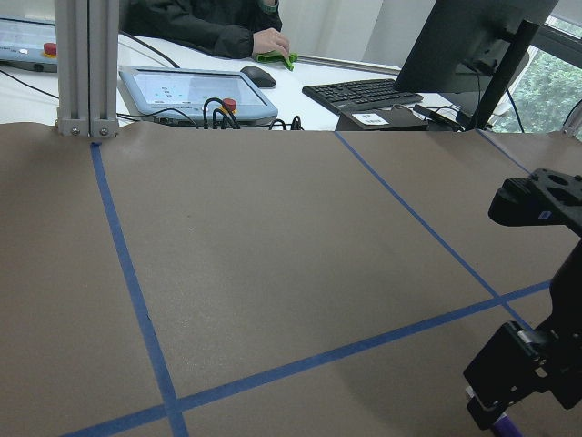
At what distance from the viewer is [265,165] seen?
23.67 inches

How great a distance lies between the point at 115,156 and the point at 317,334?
33.0cm

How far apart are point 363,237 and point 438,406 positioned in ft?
0.720

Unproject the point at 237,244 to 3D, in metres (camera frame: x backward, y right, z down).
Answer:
(-0.458, -0.058, 0.026)

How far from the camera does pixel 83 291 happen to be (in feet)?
1.183

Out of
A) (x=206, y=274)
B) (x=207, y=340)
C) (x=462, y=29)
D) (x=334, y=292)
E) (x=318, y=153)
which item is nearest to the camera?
(x=207, y=340)

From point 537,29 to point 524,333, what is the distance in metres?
0.941

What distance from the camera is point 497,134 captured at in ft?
3.241

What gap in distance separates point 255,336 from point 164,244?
0.137m

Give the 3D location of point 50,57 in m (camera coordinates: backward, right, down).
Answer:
(-0.852, -0.487, -0.329)

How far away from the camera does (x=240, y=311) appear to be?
0.389 m

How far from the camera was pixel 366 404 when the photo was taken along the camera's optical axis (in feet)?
1.148

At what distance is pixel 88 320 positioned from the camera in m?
0.342

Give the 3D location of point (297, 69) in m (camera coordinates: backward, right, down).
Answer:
(-1.294, 0.021, -0.462)

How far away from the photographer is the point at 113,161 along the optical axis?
512 mm

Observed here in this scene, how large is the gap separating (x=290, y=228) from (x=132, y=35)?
106.2 centimetres

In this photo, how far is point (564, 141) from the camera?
1091 millimetres

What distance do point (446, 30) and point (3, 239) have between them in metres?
0.886

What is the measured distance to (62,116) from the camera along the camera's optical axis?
0.503m

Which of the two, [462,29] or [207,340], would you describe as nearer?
[207,340]

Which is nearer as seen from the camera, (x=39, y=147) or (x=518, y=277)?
(x=39, y=147)

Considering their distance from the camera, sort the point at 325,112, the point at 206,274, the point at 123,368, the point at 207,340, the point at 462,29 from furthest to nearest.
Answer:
the point at 325,112, the point at 462,29, the point at 206,274, the point at 207,340, the point at 123,368
